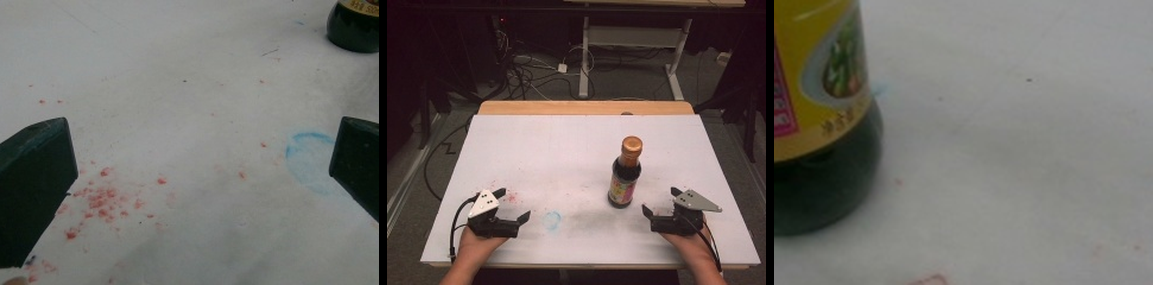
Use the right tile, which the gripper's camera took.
- For my depth test, please say which of the spot at (1122, 73) and the spot at (1066, 7) is the farther object.
- The spot at (1066, 7).
- How far do you reckon the spot at (1066, 7) is from the spot at (1085, 230)?
- 17.6 cm.
- Tell me whether the spot at (928, 146) is closer to the camera than the spot at (944, 65).
- Yes.
- Distance of the spot at (785, 159) from the lens?
- 12.4 cm.
